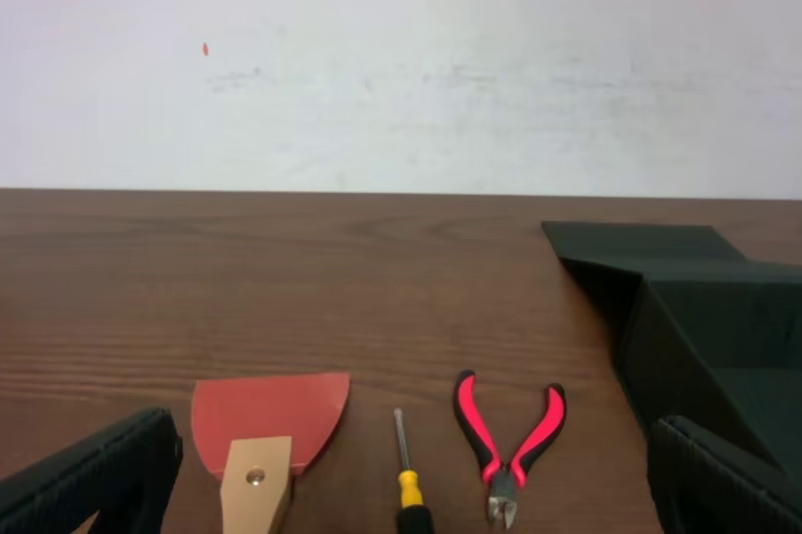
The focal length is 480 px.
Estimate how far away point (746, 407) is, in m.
0.323
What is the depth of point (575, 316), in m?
0.412
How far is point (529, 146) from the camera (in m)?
0.637
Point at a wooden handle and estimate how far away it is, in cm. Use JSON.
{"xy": [256, 479], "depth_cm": 25.7}
